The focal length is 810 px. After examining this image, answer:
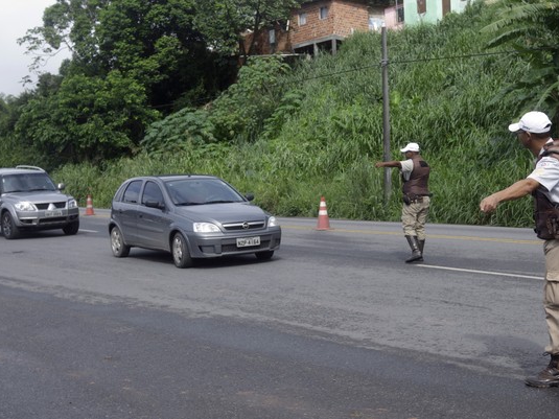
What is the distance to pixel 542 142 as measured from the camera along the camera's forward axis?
5795 mm

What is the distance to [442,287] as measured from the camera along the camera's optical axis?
10.2 m

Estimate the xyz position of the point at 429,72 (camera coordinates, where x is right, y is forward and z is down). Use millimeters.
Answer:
(6493, 34783, -5907)

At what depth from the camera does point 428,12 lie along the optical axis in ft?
155

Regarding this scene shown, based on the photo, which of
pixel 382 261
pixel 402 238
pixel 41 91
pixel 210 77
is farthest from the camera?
pixel 210 77

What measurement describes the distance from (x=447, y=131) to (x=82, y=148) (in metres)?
17.8

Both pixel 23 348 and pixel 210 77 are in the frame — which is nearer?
pixel 23 348

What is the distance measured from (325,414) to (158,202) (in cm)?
902

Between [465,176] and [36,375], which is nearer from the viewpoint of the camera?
[36,375]

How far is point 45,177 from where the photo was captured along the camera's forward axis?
664 inches

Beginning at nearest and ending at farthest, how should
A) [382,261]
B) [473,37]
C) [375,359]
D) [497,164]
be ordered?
1. [375,359]
2. [382,261]
3. [497,164]
4. [473,37]

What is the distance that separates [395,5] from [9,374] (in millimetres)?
47385

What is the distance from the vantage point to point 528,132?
18.9 feet

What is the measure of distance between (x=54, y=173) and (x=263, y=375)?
31.3 feet

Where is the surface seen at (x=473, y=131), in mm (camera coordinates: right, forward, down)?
(6791, 28135, -2739)

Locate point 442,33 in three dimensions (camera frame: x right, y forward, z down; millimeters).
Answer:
(8105, 40064, -8729)

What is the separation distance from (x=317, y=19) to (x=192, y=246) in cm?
3722

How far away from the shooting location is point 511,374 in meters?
6.07

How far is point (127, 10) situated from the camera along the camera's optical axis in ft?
27.4

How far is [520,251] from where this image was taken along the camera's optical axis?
1384 centimetres

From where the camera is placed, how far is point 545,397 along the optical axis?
5461mm

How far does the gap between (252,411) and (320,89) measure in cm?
3522
